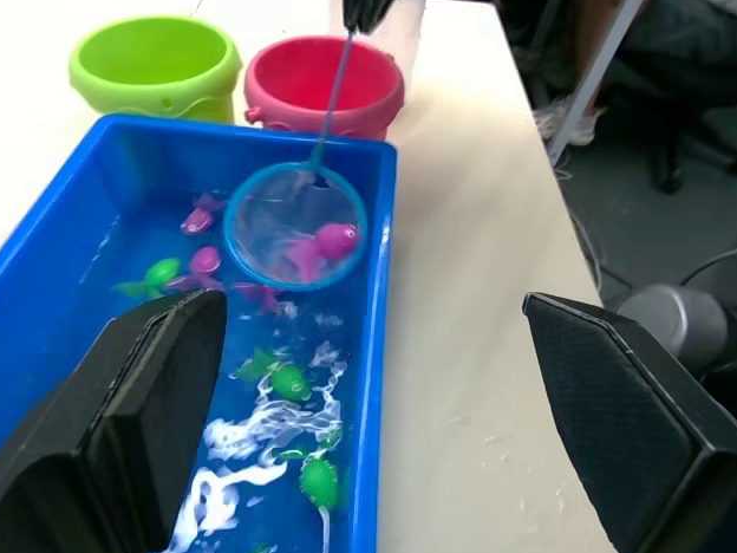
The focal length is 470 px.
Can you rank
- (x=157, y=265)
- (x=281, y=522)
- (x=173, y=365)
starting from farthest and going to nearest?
1. (x=157, y=265)
2. (x=281, y=522)
3. (x=173, y=365)

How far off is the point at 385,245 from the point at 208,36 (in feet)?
0.77

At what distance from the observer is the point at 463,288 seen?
11.91 inches

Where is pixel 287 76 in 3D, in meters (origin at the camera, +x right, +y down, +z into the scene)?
(-0.059, -0.143, 0.332)

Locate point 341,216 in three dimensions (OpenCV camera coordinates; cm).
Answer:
(-1.5, -3.1, 24.4)

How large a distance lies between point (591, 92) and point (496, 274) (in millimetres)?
1148

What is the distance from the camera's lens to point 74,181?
0.24 m

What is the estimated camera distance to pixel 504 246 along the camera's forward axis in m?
0.34

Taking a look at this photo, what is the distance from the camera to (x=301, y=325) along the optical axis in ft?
0.82

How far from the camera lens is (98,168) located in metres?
0.26

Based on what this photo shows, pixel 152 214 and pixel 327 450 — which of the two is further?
pixel 152 214

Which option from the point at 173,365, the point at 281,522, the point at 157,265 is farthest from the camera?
the point at 157,265

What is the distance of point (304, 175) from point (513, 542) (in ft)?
0.68

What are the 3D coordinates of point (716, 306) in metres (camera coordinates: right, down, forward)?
(0.268, 0.023, 0.356)

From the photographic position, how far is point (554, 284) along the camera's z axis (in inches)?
12.41

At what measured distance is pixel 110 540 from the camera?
0.06 m

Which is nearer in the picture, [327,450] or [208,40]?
[327,450]

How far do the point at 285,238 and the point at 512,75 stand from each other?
14.84 inches

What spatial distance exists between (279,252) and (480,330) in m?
0.13

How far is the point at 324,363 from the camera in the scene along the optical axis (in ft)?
0.78

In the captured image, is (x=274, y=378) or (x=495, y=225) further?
(x=495, y=225)

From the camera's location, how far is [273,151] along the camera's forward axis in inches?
10.56

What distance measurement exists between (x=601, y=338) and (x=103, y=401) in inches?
2.74
